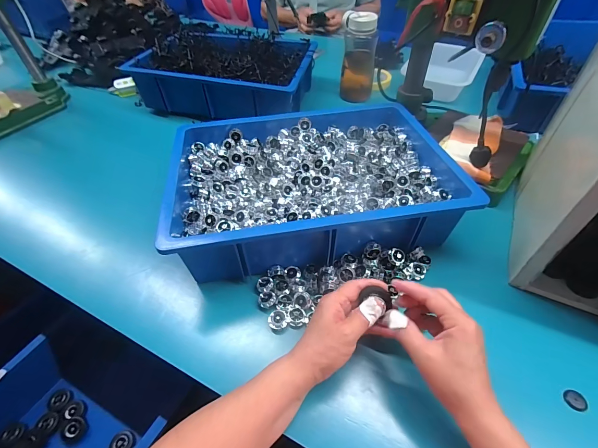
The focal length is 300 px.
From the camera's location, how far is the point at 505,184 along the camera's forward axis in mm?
557

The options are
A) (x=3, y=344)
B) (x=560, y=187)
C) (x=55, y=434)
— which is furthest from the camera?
(x=3, y=344)

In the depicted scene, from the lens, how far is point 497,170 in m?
0.572

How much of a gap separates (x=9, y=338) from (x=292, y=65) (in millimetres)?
1297

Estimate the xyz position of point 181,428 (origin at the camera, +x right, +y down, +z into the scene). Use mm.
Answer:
(-112, 196, 283)

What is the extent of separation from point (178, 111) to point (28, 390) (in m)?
0.695

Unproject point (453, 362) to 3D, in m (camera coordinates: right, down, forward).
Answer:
(0.142, 0.127, 0.273)

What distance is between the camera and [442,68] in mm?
831

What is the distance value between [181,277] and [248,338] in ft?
0.499

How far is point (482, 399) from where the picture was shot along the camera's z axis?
0.847ft

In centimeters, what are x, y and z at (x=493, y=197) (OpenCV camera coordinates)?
(36.5, -5.0, 55.8)

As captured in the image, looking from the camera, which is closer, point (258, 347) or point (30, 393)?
point (258, 347)

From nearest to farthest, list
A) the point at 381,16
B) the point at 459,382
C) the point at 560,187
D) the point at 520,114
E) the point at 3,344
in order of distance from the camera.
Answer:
the point at 459,382, the point at 560,187, the point at 520,114, the point at 3,344, the point at 381,16

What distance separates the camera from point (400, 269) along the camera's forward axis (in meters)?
0.440

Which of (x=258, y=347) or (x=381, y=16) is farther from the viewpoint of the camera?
(x=381, y=16)

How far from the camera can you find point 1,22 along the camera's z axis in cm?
75.8

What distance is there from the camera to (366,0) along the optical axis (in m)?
1.428

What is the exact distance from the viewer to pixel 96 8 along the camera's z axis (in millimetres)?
1174

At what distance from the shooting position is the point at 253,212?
50.9cm

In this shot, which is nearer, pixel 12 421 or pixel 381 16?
pixel 12 421

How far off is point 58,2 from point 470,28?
1.799 m

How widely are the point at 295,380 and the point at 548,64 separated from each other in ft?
3.685

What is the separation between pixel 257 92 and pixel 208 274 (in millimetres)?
473
